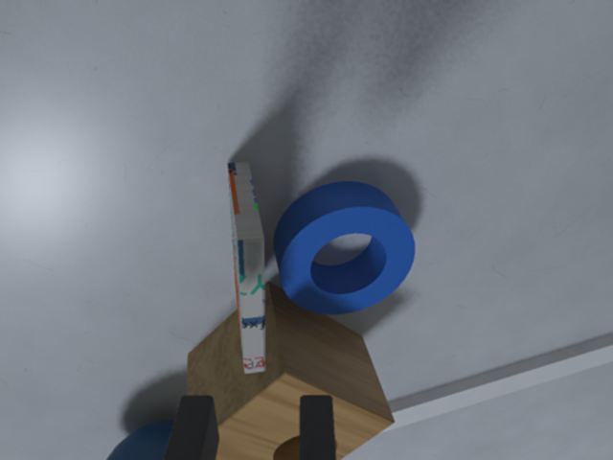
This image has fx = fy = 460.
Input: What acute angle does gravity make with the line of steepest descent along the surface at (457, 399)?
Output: About 90 deg
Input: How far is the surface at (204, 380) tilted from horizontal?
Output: About 90 deg
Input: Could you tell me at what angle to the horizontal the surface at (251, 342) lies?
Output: About 0 deg
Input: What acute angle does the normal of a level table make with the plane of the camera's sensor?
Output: About 52 deg
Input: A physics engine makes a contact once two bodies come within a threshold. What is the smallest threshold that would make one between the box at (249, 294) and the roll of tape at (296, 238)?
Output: About 9 millimetres
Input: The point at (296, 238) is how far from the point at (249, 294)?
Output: About 36 millimetres
